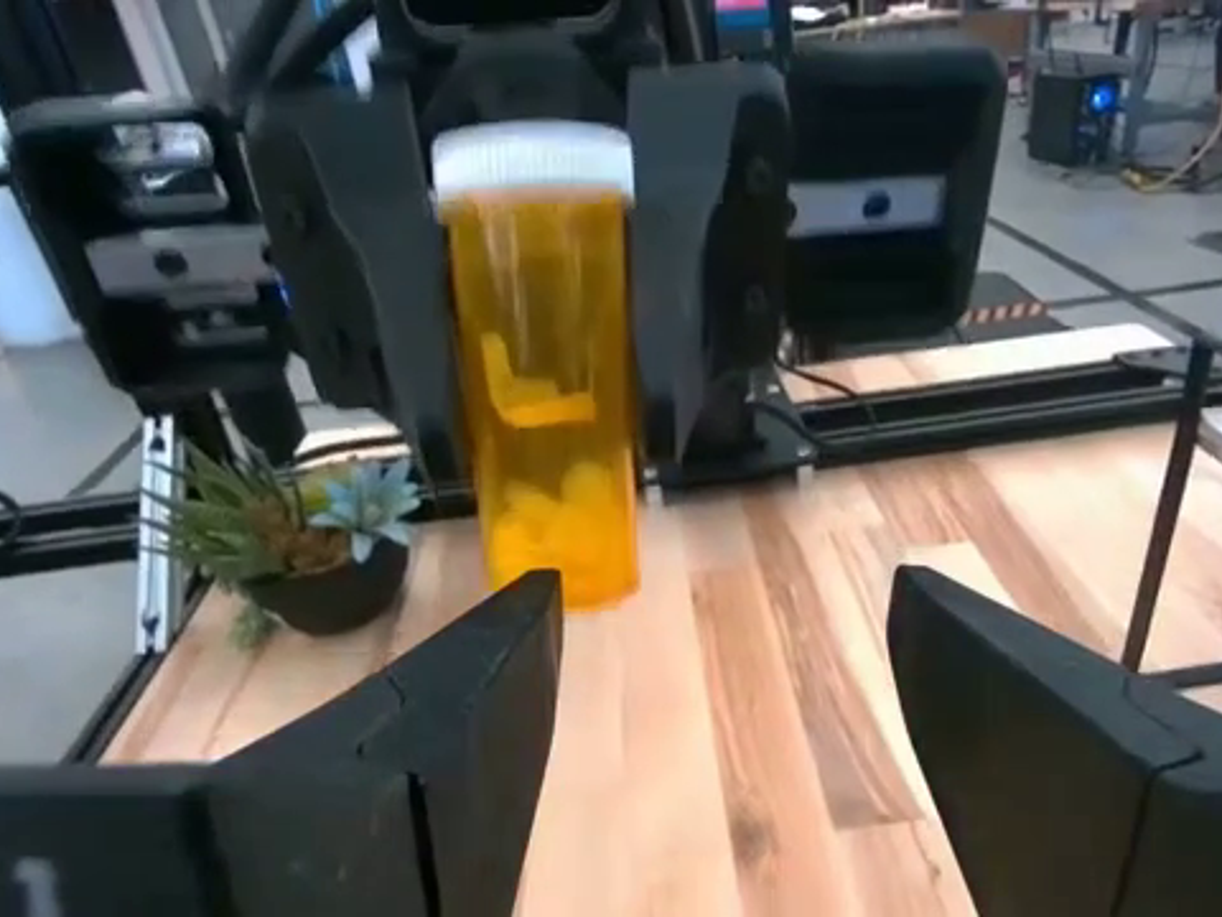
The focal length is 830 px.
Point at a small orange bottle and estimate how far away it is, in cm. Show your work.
Pixel: (530, 177)
Edges: (461, 365), (629, 363)
Apparent size = sqrt((629 - 461)^2 + (365 - 363)^2) = 168 px
Physical size: about 2.2 cm
Depth = focal length * physical size / apparent size = 830 * 2.2 / 168 = 10.9 cm
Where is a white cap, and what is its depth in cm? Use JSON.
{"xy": [474, 169], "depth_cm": 10.3}
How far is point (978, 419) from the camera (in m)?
0.609
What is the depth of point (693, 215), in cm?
13.0
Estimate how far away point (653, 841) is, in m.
0.350
